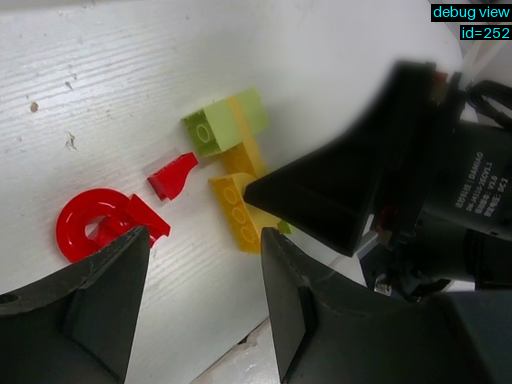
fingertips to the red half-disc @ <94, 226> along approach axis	38 mm
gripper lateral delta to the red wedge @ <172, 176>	left: 27 mm
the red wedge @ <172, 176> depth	232 mm
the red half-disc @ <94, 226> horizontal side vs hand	left
